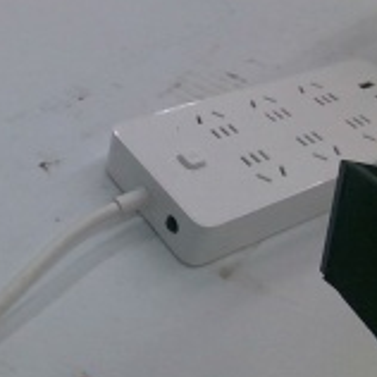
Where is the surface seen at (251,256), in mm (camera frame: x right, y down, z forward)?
(31, 35, 279)

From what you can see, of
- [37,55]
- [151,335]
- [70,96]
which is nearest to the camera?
[151,335]

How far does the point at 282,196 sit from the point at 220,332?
7.6cm

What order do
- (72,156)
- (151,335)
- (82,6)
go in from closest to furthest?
(151,335)
(72,156)
(82,6)

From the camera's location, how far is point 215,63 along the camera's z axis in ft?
1.389

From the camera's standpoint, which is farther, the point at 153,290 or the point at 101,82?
the point at 101,82

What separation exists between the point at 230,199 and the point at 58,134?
0.396 ft

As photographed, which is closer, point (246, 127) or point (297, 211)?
point (297, 211)

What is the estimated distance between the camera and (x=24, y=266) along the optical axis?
239 mm

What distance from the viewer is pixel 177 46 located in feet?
1.418

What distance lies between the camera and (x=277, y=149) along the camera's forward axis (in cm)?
30.3

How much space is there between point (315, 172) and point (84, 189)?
0.124m

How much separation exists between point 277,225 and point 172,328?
3.33 inches

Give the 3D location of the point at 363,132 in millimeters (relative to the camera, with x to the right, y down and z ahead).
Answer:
(100, -33, 332)

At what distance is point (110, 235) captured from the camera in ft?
0.877

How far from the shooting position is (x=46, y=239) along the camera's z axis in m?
0.256

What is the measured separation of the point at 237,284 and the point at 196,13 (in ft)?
1.009

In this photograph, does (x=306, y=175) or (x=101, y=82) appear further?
(x=101, y=82)

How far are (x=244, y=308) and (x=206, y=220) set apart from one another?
0.045m

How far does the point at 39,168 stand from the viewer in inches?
11.51

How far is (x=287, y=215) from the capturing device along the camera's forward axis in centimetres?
28.7

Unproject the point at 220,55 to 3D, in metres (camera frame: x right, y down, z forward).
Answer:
(0.024, -0.107, 0.434)

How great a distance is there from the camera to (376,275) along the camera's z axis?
0.315 feet
